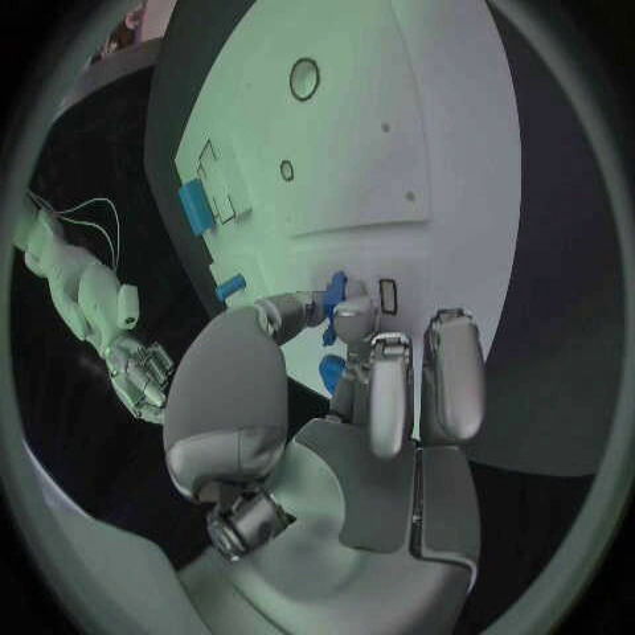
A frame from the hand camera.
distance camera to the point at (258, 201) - 14.5 centimetres
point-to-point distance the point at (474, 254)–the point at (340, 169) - 8.4 centimetres
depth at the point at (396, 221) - 8.8 centimetres
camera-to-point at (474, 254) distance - 7.3 centimetres
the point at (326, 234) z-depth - 12.5 centimetres
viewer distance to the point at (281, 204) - 12.7 centimetres
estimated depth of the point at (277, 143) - 10.0 centimetres
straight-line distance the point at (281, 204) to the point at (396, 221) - 8.7 centimetres
